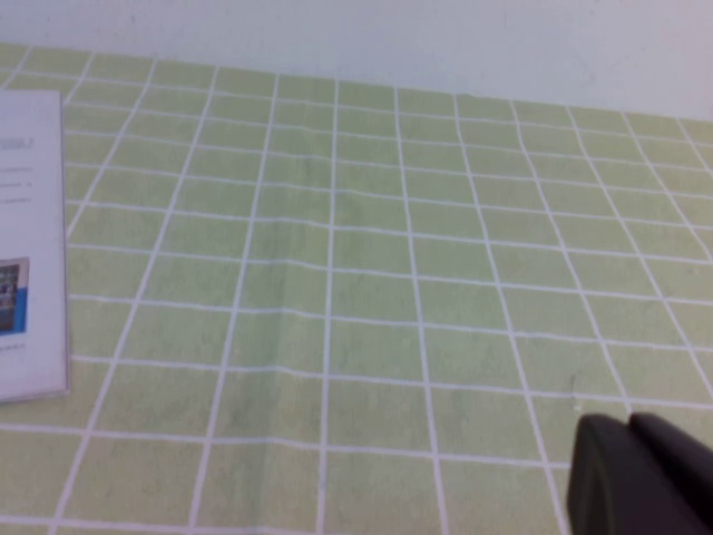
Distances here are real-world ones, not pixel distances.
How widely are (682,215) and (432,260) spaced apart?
0.20 metres

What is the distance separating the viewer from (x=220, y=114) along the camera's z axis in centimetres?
49.9

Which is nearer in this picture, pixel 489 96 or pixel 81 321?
pixel 81 321

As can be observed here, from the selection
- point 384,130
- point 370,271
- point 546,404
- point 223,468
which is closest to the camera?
point 223,468

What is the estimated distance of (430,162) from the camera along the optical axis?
19.17 inches

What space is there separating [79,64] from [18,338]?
29.5cm

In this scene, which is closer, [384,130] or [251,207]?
[251,207]

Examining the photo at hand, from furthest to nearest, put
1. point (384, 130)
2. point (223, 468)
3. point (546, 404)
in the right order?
1. point (384, 130)
2. point (546, 404)
3. point (223, 468)

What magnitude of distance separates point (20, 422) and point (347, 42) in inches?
15.29

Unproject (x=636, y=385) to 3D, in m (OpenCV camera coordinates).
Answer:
(0.143, 0.052, 0.345)

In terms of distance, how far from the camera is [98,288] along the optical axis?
1.139 feet

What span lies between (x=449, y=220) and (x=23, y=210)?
251 millimetres

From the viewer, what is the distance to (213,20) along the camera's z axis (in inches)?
21.03

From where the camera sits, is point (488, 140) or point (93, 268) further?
point (488, 140)

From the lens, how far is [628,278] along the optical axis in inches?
16.26

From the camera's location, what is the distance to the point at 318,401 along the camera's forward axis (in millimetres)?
310

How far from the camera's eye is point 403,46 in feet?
1.80

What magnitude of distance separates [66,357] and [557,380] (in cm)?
23.4

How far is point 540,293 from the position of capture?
391 mm

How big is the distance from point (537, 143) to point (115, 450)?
390 millimetres

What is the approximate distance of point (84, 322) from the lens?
328 millimetres

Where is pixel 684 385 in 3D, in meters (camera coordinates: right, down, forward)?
(0.169, 0.053, 0.350)

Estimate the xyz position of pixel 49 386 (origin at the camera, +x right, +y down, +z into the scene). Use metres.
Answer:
(-0.131, 0.045, 0.294)
